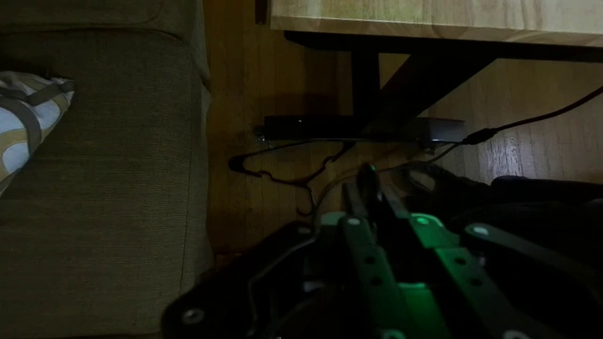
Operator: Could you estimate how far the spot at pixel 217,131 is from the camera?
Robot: 1.130m
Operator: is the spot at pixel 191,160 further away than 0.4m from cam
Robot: yes
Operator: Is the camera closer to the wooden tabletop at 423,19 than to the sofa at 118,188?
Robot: yes
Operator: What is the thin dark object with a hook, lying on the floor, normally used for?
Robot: It is a hanger, normally used for hanging up clothes.
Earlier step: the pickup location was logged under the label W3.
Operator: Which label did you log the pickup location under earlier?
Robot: The pickup location was logged under the label W3.
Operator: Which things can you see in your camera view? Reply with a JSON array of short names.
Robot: ["sofa", "patterned cushion", "wooden tabletop", "black table leg", "clothes hanger", "black cable", "wooden floor", "gripper"]
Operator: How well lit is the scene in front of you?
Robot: Dim, with dark shadows
